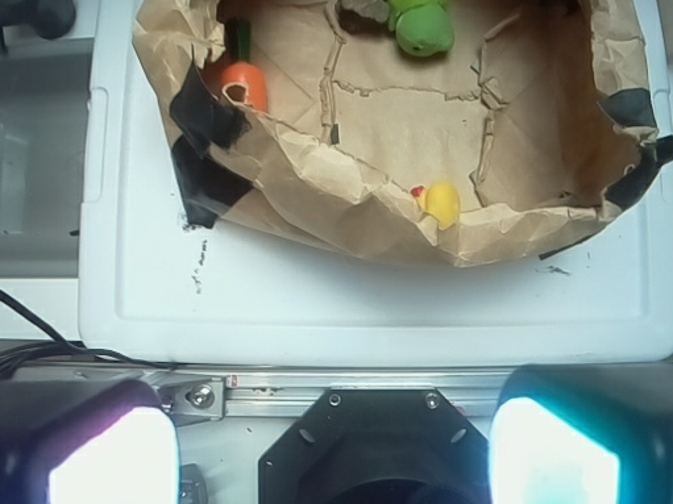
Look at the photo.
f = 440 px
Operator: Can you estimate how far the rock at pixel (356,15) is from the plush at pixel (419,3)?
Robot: 1.7 in
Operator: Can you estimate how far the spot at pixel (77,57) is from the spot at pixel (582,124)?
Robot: 14.2 in
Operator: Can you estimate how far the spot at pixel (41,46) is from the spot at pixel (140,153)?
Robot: 4.8 in
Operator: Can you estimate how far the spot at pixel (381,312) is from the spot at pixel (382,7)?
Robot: 7.9 in
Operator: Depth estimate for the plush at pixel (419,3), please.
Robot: 10.7 in
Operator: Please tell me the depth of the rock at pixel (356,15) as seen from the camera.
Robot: 11.5 in
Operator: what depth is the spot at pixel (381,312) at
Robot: 11.2 in
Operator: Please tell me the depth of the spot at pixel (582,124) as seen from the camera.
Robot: 11.3 in
